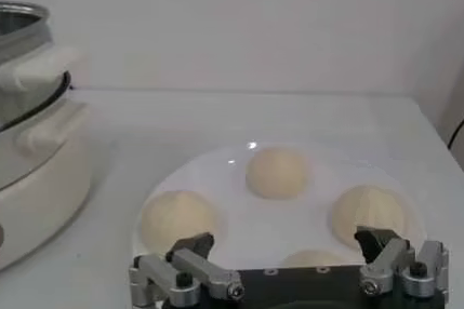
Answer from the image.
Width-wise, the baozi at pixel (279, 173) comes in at 3.4 inches.
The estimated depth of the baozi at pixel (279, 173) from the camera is 19.1 inches.
